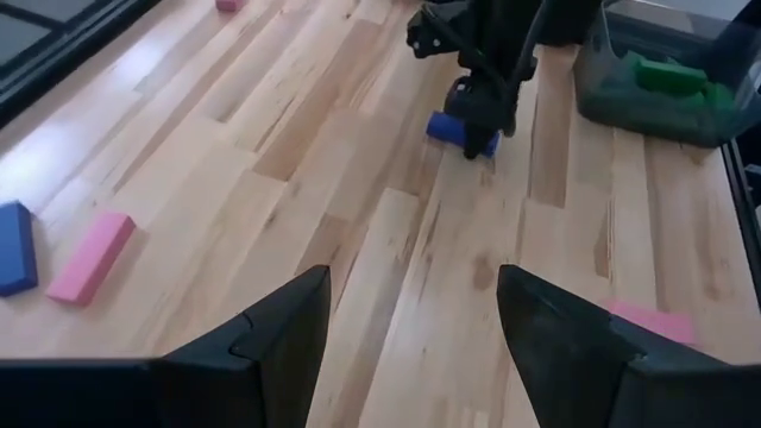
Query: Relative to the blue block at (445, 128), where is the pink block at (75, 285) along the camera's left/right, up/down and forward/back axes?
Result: 11.5 inches left, 5.7 inches down, 5.1 inches back
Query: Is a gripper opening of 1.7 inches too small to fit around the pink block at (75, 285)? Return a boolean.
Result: false
